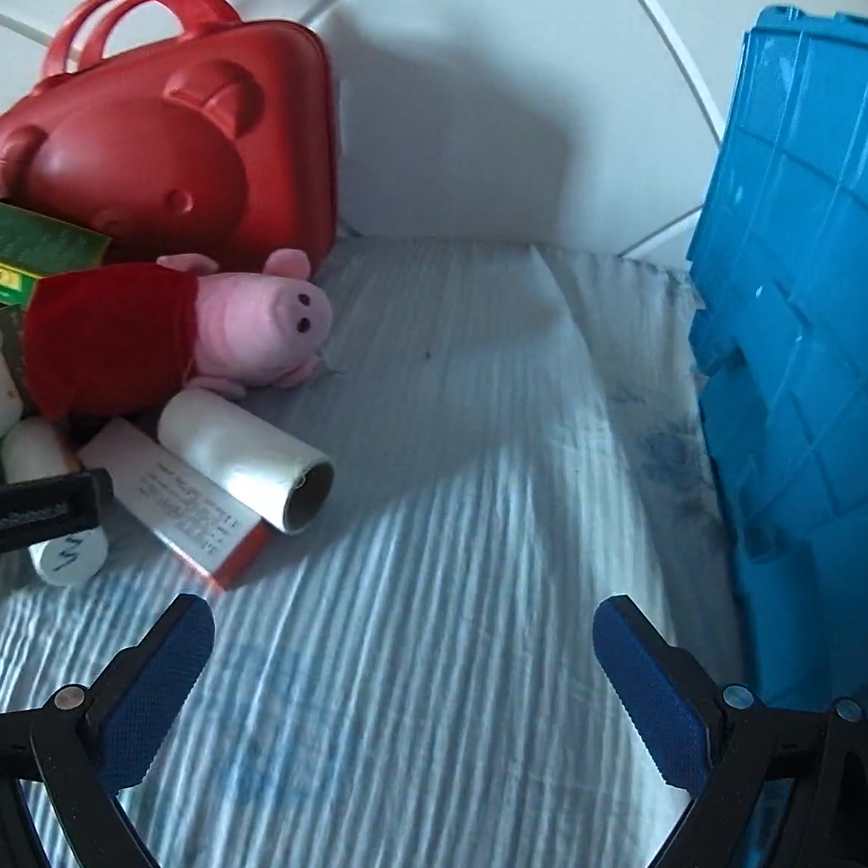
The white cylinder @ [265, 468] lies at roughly 212 mm from the camera.
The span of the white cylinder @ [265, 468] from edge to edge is 40 mm.
